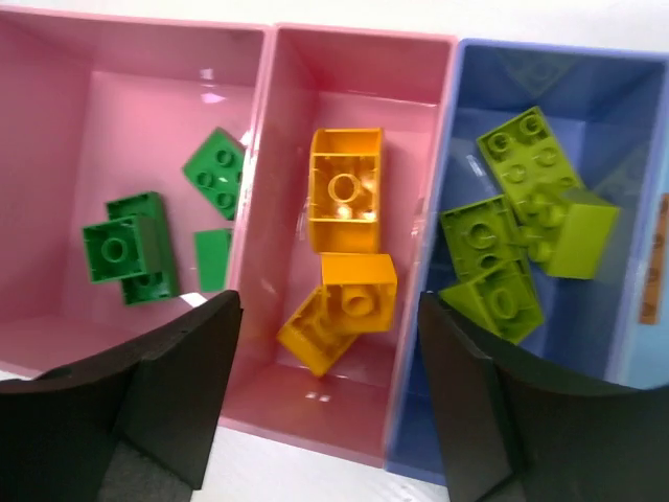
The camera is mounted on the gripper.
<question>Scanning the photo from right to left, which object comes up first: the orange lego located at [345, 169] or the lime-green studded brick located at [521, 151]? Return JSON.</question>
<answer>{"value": "the lime-green studded brick"}</answer>
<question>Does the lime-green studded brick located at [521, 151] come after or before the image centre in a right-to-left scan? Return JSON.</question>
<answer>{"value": "before"}</answer>
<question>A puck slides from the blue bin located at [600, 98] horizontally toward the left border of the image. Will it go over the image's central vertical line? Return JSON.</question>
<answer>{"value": "yes"}</answer>
